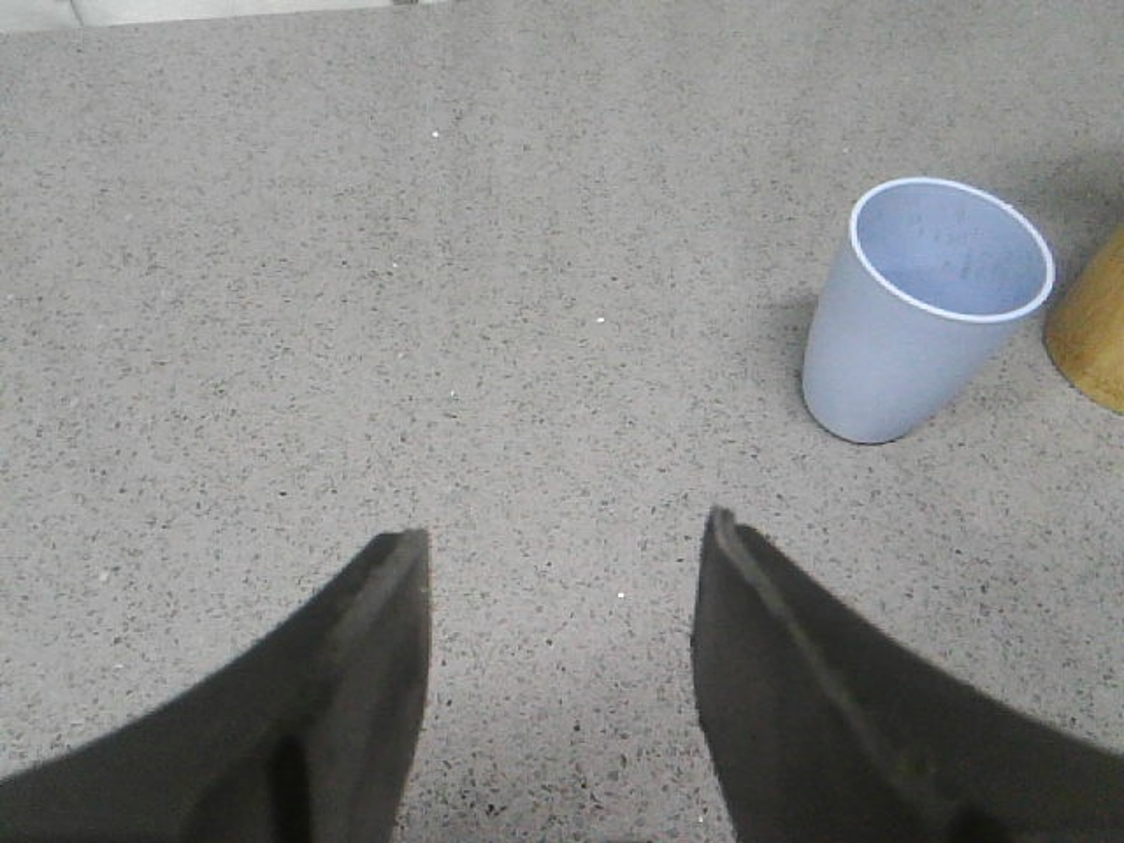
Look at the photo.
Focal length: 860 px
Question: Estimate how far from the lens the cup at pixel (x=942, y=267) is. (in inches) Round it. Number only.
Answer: 15

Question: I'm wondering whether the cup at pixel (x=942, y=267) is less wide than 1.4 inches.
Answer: no

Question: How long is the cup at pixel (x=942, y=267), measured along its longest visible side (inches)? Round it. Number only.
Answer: 5

